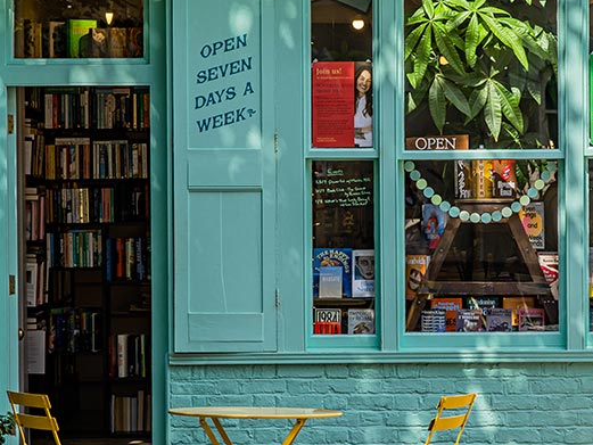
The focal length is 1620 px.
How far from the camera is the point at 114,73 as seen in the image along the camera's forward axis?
10.2 m

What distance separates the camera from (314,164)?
10.1m

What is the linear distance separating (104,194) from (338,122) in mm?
2749

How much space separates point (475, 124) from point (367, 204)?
2.77 ft

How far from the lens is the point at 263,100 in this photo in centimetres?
1005

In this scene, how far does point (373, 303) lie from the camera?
10142mm

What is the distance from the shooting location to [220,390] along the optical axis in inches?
397

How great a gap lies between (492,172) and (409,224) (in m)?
0.62

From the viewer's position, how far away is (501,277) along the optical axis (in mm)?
10113

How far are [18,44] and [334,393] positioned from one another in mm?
2980

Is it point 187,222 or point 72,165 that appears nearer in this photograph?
point 187,222

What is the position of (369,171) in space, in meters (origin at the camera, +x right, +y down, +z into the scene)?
(0.46, -0.32, 10.14)

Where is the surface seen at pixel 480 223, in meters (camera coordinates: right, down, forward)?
(1.16, 0.01, 10.11)

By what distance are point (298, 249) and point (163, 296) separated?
0.90 meters

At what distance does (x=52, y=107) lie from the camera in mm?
11647

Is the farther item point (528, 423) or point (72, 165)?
point (72, 165)

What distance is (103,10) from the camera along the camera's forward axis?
10.4 m

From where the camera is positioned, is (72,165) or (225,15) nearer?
(225,15)

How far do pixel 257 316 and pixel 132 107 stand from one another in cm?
228

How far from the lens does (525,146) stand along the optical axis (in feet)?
33.1

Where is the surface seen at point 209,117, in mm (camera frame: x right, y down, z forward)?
(-536, -651, 10067)
